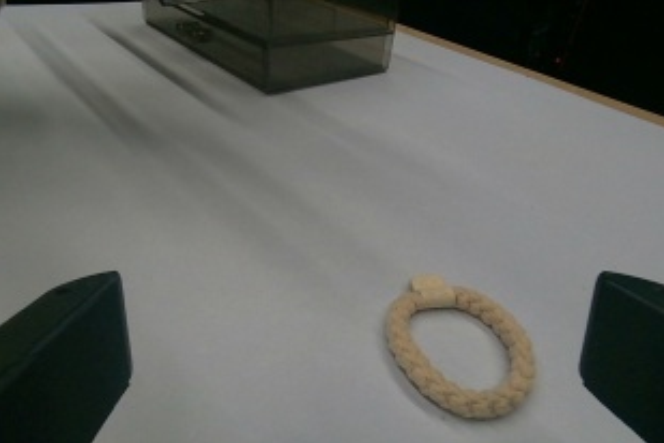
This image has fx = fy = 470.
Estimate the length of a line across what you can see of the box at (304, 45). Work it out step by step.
Real span ≈ 18.7 cm
Edges: (185, 45), (390, 45)
Span in pixels = 390 - 185 = 205 px
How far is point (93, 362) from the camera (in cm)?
7.3
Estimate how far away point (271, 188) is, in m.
0.254
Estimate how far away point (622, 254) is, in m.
0.230
